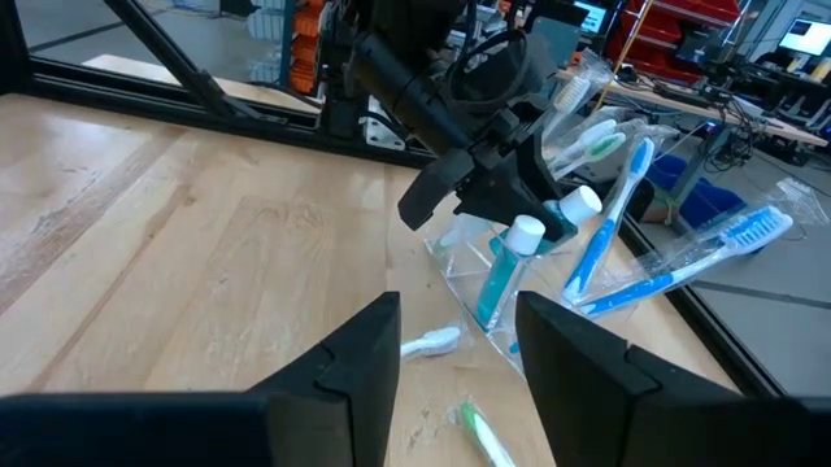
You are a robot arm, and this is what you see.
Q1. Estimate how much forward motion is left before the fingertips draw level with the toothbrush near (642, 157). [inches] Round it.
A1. Along where the gripper points, the separation between its tips and the toothbrush near (642, 157) is 8 inches.

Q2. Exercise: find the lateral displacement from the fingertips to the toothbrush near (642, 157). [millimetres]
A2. The side offset from the fingertips to the toothbrush near (642, 157) works out to 149 millimetres to the right.

